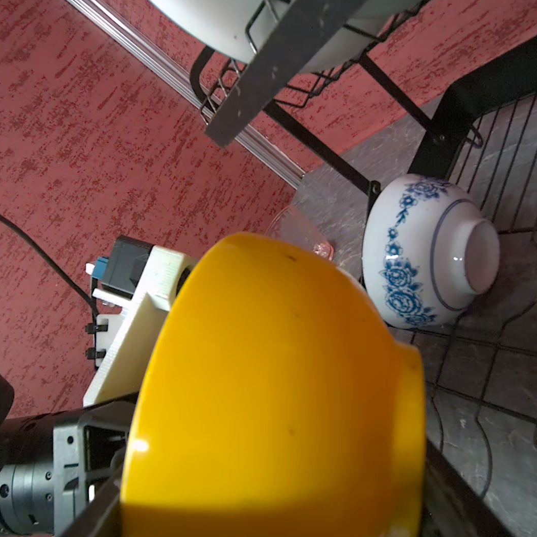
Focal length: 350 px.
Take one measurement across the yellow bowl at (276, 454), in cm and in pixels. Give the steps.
Physical size ≈ 6.5 cm
Edge pixels: (137, 403), (424, 406)
Size in pixels = √((424 − 137)² + (406 − 403)²) = 287 px
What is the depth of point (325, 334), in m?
0.079
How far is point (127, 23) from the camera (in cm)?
71.5
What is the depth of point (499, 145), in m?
0.331
